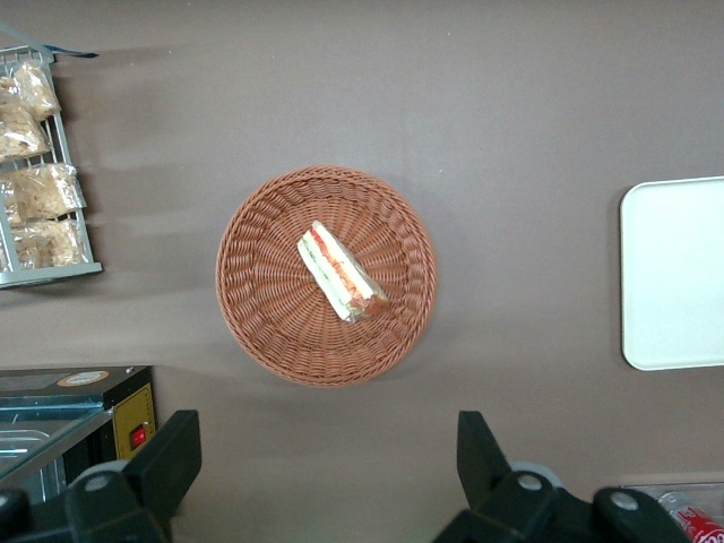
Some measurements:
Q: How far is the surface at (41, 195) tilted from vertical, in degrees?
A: 78°
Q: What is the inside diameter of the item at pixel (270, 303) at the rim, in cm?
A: 27.5 cm
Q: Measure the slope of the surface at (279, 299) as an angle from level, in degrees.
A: 2°
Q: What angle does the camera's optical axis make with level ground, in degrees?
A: 84°
